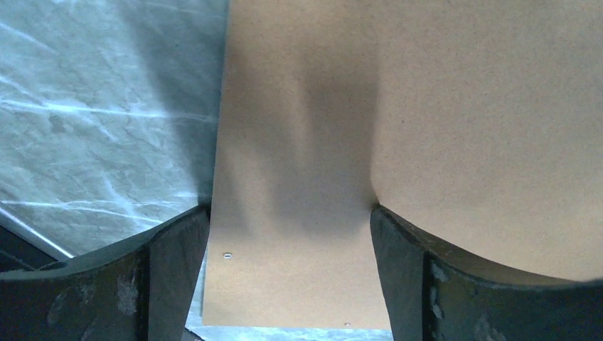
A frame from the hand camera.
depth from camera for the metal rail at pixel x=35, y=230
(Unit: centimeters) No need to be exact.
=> about 15cm
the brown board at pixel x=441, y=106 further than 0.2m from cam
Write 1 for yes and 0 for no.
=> 0
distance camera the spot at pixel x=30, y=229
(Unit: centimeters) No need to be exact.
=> about 15cm
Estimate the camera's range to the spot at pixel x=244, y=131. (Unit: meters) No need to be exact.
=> about 0.11m
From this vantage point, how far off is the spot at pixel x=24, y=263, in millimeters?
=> about 154mm
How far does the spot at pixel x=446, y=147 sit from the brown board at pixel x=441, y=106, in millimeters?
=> about 21mm
